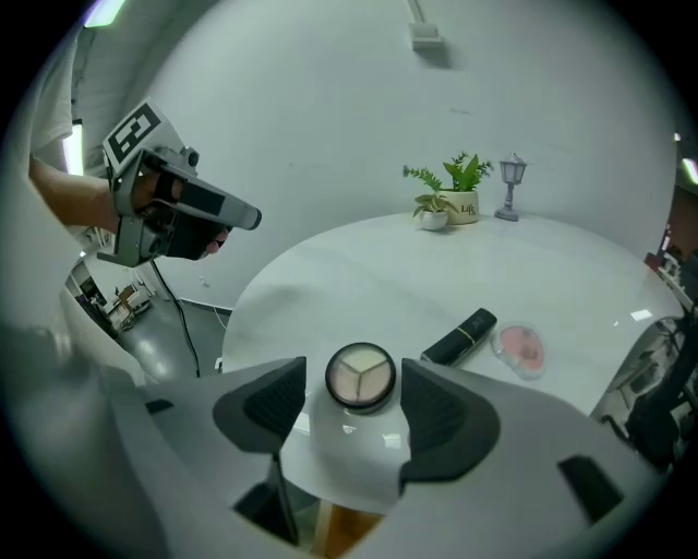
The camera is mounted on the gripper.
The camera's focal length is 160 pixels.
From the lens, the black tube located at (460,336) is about 4.4 inches away.
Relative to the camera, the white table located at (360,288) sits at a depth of 8.5 inches.
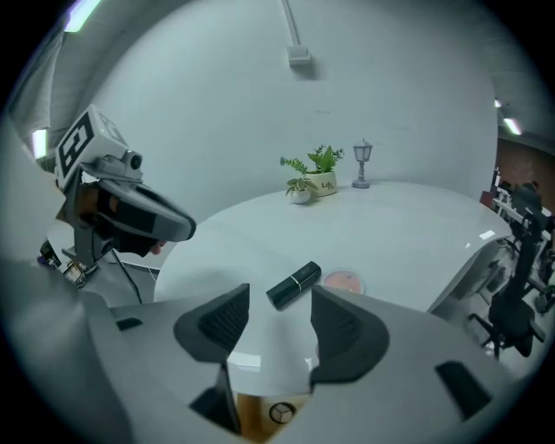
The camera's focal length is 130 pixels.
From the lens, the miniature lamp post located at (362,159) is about 17.0 inches away.
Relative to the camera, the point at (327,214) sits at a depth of 12.9 inches.
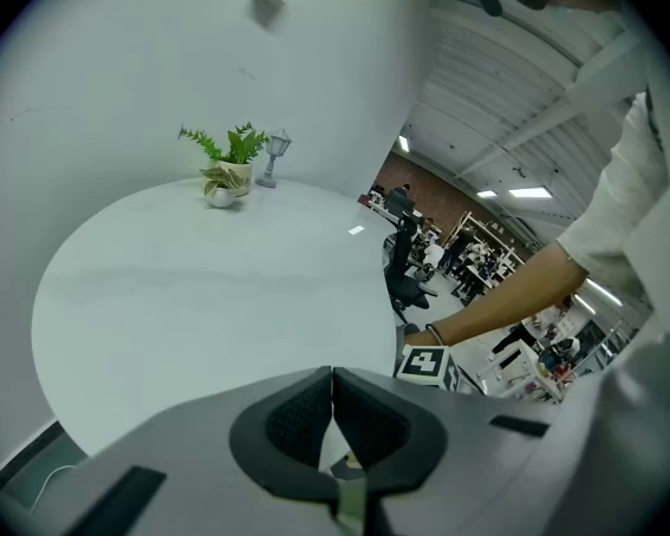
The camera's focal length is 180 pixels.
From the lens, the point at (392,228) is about 33.6 inches away.
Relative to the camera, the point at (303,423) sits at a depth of 2.5 inches.
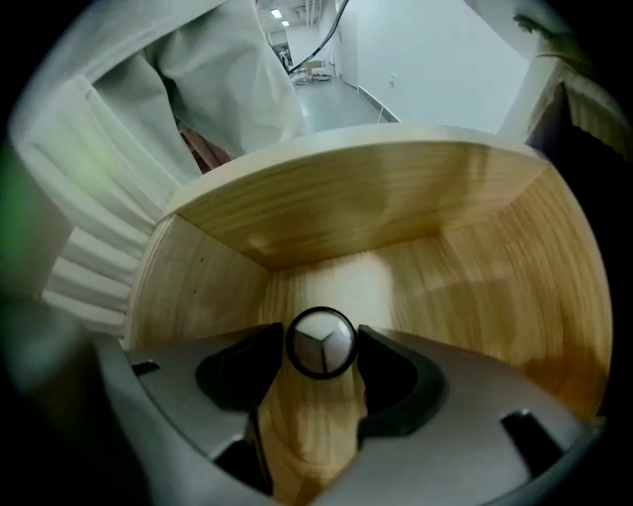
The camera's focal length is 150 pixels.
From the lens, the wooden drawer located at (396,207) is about 3.1 inches away.
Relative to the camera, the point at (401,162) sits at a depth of 2.0 inches.
